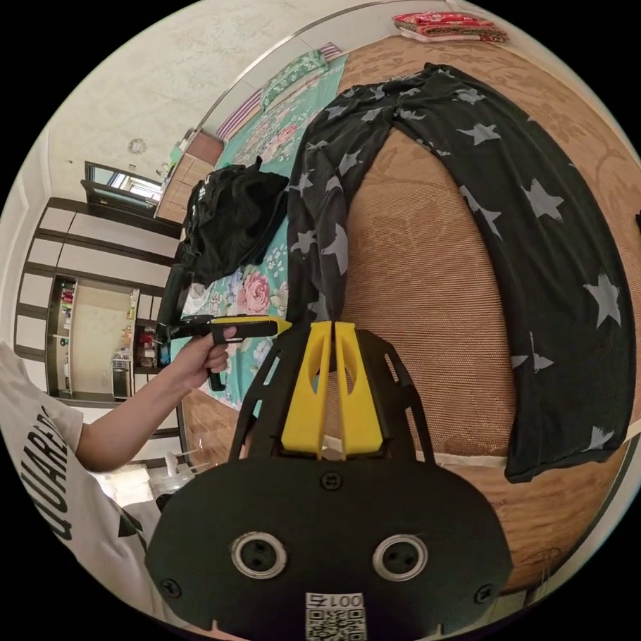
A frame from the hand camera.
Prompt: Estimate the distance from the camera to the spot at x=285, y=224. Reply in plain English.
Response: The depth of the spot at x=285, y=224 is 40.5 cm.

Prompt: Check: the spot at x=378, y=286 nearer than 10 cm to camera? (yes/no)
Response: no

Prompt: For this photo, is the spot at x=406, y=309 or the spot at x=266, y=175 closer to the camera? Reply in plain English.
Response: Of the two, the spot at x=406, y=309 and the spot at x=266, y=175, the one nearest the camera is the spot at x=406, y=309.

